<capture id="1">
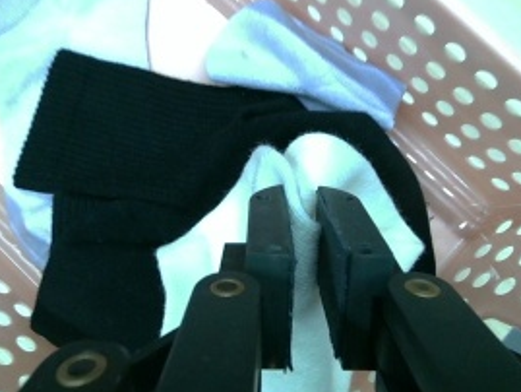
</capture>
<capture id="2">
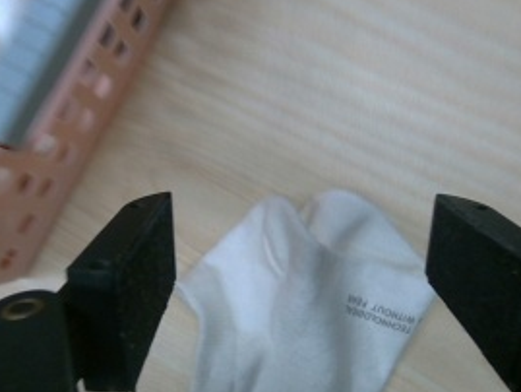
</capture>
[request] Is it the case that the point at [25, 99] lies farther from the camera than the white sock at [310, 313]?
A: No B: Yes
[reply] A: No
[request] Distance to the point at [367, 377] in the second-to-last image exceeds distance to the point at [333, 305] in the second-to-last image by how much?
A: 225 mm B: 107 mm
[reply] B: 107 mm
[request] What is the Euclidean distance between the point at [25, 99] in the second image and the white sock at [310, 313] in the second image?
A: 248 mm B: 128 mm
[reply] B: 128 mm
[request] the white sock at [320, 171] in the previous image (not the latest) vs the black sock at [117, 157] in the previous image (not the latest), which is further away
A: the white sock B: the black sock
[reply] B: the black sock
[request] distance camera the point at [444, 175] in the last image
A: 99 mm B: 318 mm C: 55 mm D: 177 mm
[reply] D: 177 mm
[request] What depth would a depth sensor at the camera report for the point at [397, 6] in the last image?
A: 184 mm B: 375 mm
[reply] A: 184 mm
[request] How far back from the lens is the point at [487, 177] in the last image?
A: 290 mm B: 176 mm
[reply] B: 176 mm
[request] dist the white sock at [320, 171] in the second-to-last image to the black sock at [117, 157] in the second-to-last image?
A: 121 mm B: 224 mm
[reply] A: 121 mm
